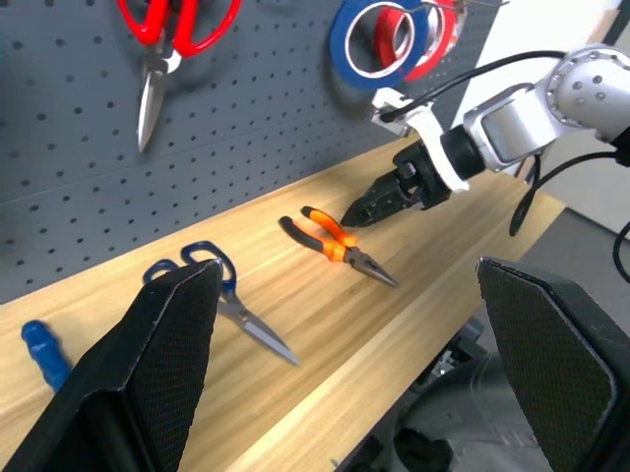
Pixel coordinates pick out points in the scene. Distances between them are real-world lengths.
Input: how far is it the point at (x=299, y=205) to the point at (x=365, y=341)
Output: 21.2 cm
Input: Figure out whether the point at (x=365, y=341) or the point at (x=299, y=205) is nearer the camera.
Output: the point at (x=365, y=341)
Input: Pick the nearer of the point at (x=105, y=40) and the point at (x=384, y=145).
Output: the point at (x=105, y=40)
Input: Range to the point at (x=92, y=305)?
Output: 35.8 cm
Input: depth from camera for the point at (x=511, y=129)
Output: 32.2 cm
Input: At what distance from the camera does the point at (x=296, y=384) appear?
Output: 33.7 cm
